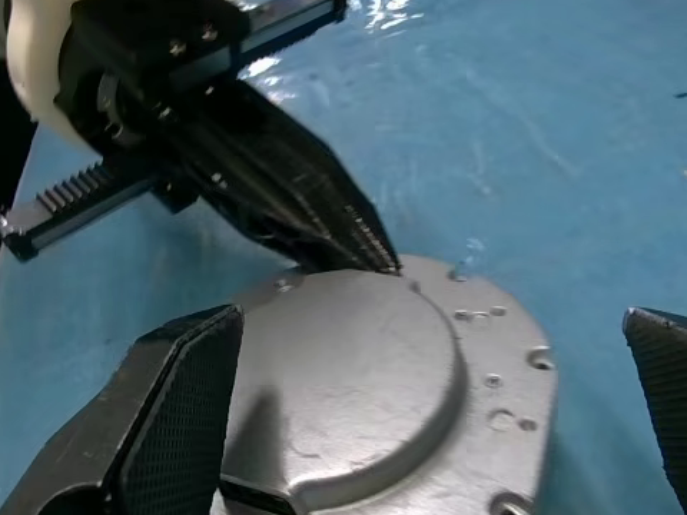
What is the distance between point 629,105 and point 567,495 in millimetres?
182

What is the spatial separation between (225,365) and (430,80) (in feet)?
0.789

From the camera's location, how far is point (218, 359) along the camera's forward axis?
0.286ft

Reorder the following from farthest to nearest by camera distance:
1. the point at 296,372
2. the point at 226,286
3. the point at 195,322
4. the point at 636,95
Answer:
the point at 636,95, the point at 226,286, the point at 296,372, the point at 195,322

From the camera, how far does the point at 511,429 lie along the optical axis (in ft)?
0.326

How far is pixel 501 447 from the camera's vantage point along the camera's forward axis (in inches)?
3.83

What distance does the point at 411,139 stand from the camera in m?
0.257

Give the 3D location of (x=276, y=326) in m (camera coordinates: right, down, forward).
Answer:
(-0.014, 0.015, 0.122)

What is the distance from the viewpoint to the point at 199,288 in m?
0.213

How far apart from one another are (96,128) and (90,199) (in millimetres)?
22

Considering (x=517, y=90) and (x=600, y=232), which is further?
(x=517, y=90)

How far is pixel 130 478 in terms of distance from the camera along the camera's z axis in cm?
6.1

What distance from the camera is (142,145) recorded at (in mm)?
161

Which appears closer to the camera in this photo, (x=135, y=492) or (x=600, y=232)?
(x=135, y=492)

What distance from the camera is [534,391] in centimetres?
10.5

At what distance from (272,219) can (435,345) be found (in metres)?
0.050

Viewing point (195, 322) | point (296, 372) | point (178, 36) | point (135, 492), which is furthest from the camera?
point (178, 36)

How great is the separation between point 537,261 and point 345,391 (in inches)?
4.20

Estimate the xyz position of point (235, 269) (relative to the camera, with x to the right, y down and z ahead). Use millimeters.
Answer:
(-41, 5, 216)

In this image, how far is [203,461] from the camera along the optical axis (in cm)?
8.1

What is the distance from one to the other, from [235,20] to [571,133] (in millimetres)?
152

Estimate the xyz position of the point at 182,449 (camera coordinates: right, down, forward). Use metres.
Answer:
(-0.021, 0.025, 0.074)

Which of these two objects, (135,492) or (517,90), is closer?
(135,492)
